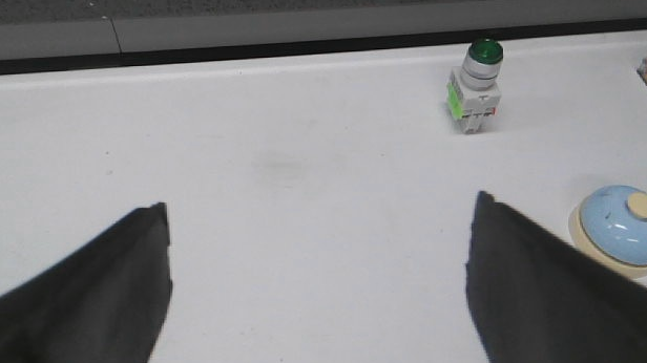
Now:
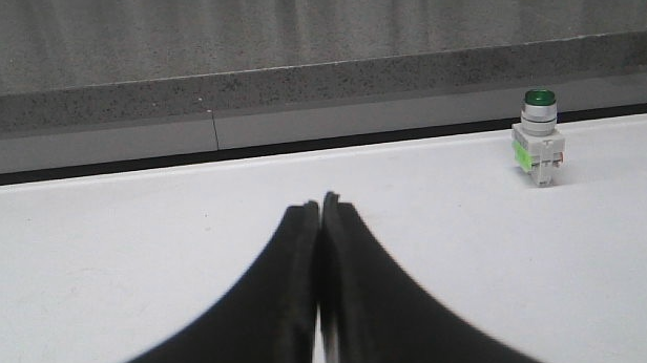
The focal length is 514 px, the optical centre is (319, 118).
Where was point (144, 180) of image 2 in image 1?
[32, 92]
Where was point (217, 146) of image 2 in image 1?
[120, 48]
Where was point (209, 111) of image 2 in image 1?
[104, 17]
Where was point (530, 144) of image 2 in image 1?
[466, 99]
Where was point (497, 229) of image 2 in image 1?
[416, 189]
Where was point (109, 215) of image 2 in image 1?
out of view
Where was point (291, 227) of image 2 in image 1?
on the gripper
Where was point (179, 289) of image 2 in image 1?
hidden
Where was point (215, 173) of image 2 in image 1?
[118, 87]
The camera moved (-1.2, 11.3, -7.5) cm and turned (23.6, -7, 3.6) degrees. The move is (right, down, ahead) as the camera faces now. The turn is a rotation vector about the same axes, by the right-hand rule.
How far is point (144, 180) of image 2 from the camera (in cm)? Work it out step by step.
In image 1: (32, 92)
Lens distortion: small
Without the rotation = (32, 92) rotated by (-23.6, 7, -3.6) degrees = (99, 324)
Parallax in y = 324 - 180 = 144 px
Pixels from centre = 324 - 118 = 206 px
Depth = (focal length * move down - pixels from centre * move ahead) / parallax = (514 * 11.3 - 206 * (-7.5)) / 144 = (5808.2 - (-1545)) / 144 = 7353.2 / 144 = 51.1 cm
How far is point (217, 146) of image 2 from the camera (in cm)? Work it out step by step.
In image 1: (120, 48)
Lens distortion: small
Without the rotation = (120, 48) rotated by (-23.6, 7, -3.6) degrees = (187, 273)
Parallax in y = 273 - 146 = 127 px
Pixels from centre = 273 - 118 = 155 px
Depth = (focal length * move down - pixels from centre * move ahead) / parallax = (514 * 11.3 - 155 * (-7.5)) / 127 = (5808.2 - (-1162.5)) / 127 = 6970.7 / 127 = 54.9 cm
